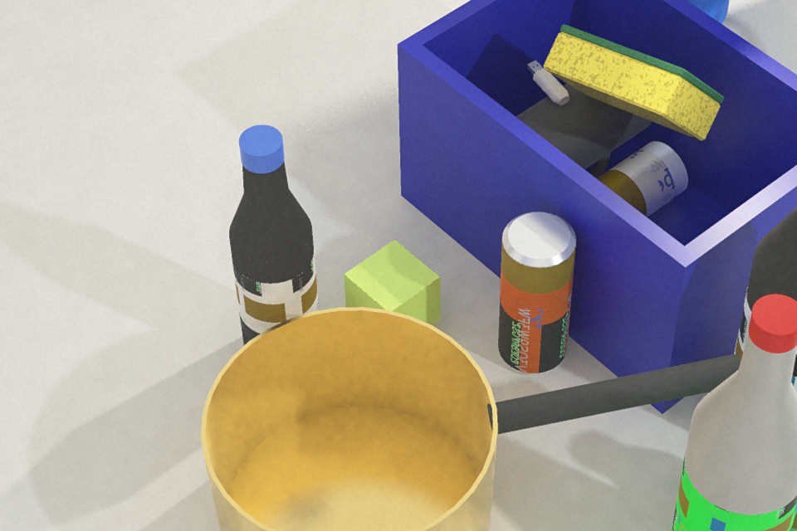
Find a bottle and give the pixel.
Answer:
(270, 239)

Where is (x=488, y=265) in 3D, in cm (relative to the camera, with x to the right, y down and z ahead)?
(7.2, 0.0, 145.6)

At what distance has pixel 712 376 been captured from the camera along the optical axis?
121.1 cm

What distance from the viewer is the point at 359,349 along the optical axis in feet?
4.322

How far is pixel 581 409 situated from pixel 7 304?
492mm

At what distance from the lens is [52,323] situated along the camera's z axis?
1430mm

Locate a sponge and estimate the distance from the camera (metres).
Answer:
(633, 82), 1.332 metres

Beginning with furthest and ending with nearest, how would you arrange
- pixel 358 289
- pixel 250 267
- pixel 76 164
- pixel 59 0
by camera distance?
pixel 59 0
pixel 76 164
pixel 358 289
pixel 250 267

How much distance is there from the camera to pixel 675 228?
147.9 centimetres

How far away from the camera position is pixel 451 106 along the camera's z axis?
4.491 feet

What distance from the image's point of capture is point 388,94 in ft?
5.222

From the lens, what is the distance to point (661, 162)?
1.463 meters

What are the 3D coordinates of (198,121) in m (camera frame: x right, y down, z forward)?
(-0.173, -0.125, 1.574)

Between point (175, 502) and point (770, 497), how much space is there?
0.442 meters

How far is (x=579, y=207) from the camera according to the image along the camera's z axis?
1299 millimetres

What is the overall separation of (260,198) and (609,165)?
38.7cm

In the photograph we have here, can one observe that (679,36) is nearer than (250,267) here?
No

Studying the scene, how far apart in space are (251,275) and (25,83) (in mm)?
418

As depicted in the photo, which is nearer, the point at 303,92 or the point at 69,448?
the point at 69,448
